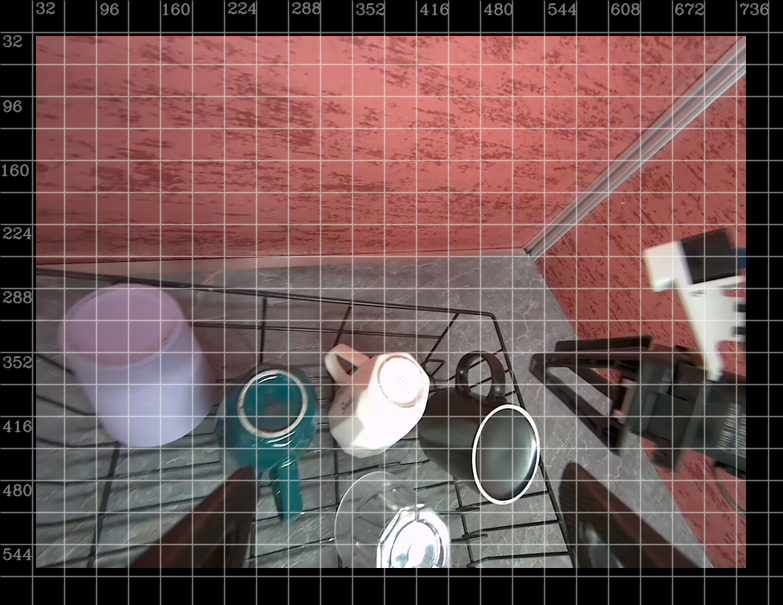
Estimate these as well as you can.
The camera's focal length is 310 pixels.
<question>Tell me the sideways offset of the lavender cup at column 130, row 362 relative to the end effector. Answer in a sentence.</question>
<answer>The TCP must translate sideways to align with the lavender cup at column 130, row 362, by 0.170 metres left.</answer>
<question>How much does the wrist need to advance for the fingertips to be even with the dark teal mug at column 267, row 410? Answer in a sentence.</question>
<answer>In the pointing direction, the distance still to close between the jaws and the dark teal mug at column 267, row 410 is 0.108 metres.</answer>
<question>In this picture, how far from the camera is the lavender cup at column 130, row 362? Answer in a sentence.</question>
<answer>The range from the camera to the lavender cup at column 130, row 362 is 0.190 metres.</answer>
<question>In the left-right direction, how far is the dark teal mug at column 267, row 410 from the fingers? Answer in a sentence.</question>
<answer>The arm's lateral step to align the jaws with the dark teal mug at column 267, row 410 is 0.100 metres left.</answer>
